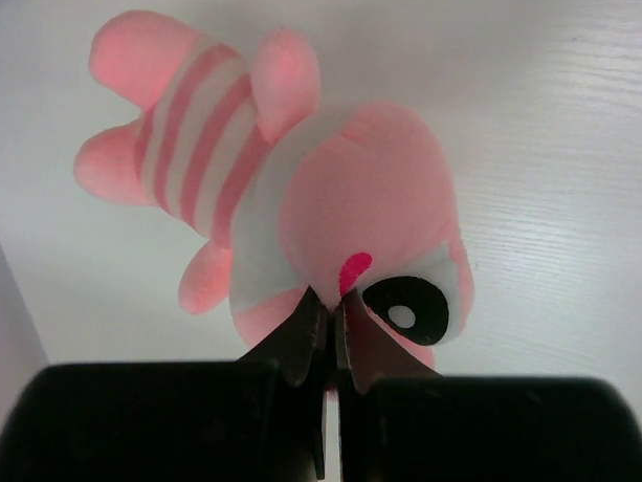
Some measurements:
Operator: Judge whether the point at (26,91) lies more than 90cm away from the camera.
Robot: Nope
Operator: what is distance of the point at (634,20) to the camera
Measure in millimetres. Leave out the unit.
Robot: 177
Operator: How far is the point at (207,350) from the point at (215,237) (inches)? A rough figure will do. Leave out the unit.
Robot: 11
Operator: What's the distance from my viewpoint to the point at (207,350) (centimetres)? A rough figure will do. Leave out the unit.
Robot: 42
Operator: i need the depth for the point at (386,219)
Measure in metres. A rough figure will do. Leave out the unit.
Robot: 0.12
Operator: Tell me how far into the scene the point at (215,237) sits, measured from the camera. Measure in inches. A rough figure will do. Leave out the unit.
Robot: 7
